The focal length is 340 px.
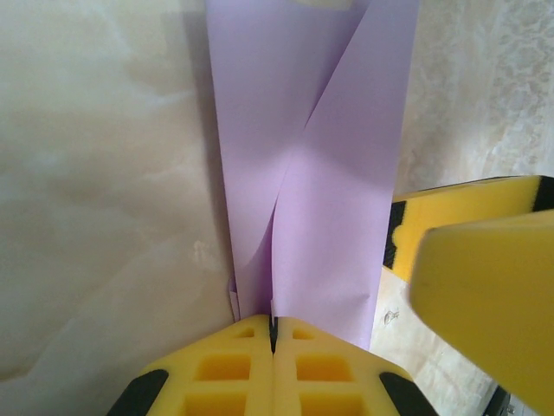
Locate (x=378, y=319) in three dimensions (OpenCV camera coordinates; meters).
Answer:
(0.046, 0.047, 0.146)

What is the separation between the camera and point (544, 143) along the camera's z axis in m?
0.345

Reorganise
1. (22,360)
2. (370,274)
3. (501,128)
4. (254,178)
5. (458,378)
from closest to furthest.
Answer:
(22,360), (254,178), (370,274), (501,128), (458,378)

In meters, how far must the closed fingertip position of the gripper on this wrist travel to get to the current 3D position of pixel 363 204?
0.047

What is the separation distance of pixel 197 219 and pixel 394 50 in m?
0.089

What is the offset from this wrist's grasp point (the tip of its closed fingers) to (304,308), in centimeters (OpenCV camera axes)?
(0.9, -0.6, 0.6)

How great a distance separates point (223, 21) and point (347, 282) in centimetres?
8.1

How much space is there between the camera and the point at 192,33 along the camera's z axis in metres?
0.068

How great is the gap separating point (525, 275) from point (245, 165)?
0.057m

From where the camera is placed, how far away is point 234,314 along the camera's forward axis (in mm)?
87

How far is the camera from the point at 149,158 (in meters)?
0.066

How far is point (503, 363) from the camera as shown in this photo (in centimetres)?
4.6

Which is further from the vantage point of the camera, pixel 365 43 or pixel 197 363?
pixel 365 43

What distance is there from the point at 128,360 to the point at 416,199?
9.5cm

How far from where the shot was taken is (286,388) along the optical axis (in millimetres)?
59

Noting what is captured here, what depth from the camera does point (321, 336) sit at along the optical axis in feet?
0.256

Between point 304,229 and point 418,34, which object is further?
point 418,34

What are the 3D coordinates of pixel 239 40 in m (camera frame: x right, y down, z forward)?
(-0.007, -0.037, 0.074)

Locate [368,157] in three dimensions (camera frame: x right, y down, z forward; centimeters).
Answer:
(3.0, -1.7, 10.5)

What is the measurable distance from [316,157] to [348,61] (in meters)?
0.030

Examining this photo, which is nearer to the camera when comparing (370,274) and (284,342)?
(284,342)

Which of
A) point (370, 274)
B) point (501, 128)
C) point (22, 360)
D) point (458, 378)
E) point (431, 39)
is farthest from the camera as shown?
point (458, 378)

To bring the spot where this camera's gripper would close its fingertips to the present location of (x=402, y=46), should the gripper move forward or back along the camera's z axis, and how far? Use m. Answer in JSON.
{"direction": "forward", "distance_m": 0.024}

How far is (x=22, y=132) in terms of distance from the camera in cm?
5.2

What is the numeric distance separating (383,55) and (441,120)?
6.6cm

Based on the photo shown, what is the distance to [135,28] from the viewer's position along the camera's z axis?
0.198 feet

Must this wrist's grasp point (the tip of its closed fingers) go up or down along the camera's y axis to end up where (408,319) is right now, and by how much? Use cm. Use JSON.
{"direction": "down", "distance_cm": 2.0}
